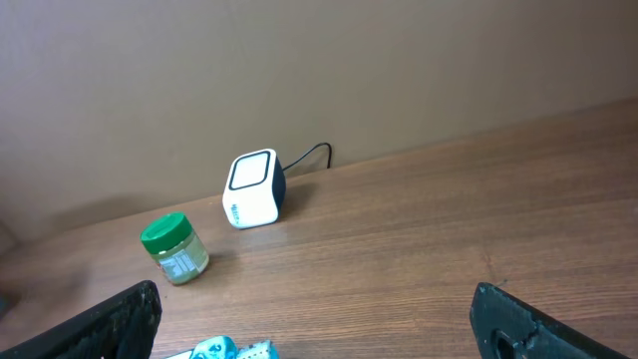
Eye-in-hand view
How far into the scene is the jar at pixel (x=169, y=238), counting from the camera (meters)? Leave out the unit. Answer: 0.43
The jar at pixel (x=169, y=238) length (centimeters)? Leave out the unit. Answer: 10
